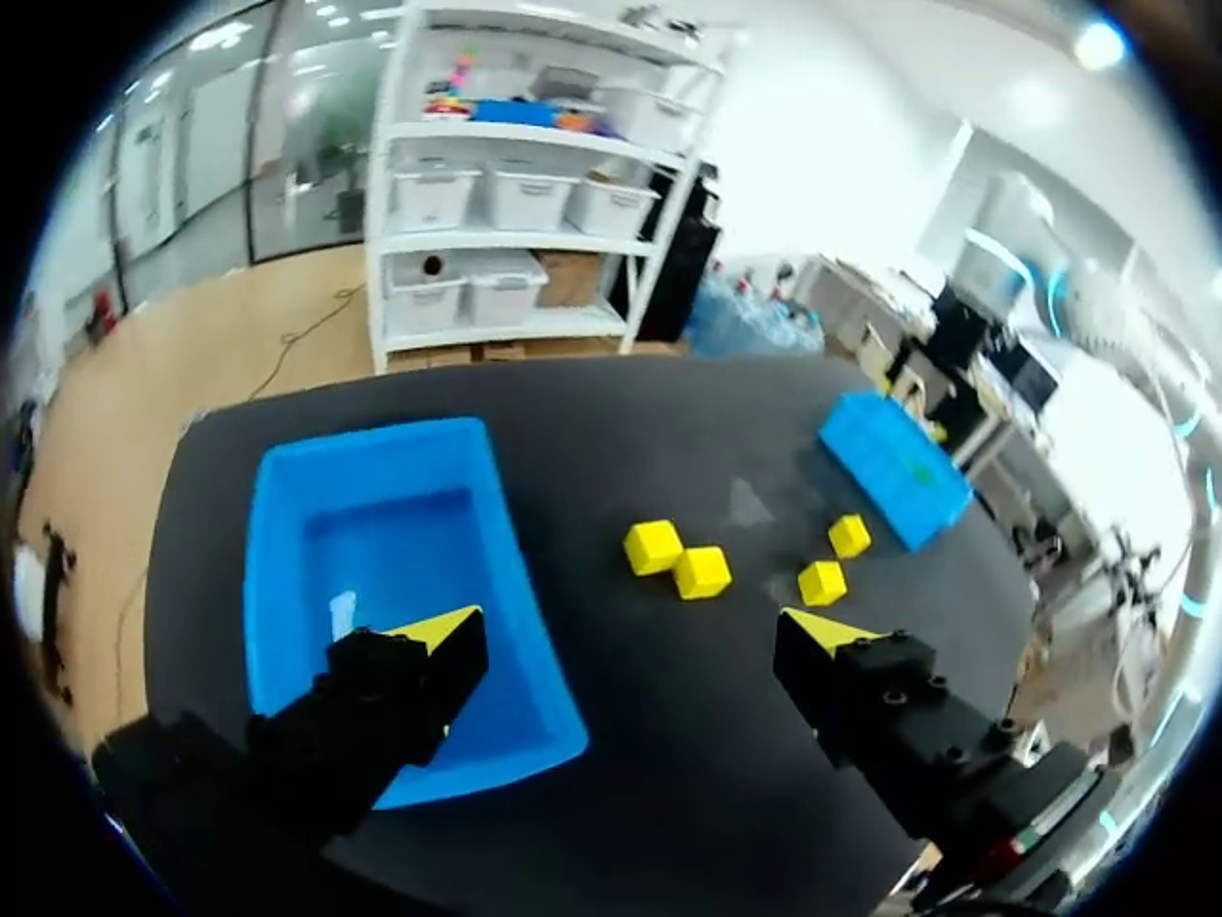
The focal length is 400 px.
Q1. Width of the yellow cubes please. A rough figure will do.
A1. Looks like 0.04 meters.

